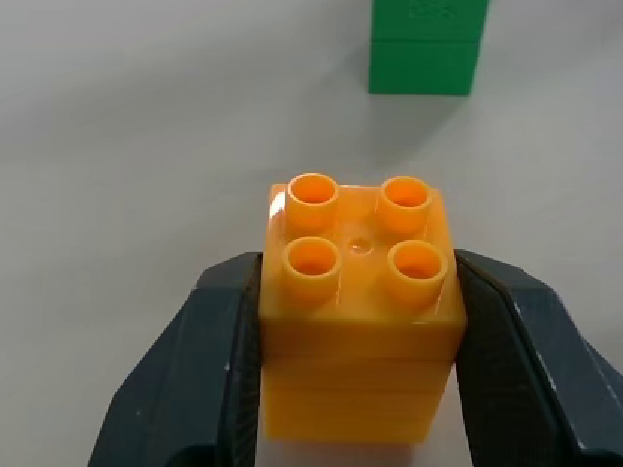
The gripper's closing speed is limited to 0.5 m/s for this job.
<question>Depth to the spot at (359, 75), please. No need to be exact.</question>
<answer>7 inches.</answer>
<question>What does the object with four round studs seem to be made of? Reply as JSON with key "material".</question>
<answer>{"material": "plastic"}</answer>
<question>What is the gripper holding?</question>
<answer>An orange toy building block</answer>
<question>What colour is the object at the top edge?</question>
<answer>Green</answer>
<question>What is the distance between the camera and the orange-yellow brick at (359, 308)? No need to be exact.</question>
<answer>3 inches.</answer>
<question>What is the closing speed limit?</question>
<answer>The closing speed limit is 0.5 m/s.</answer>
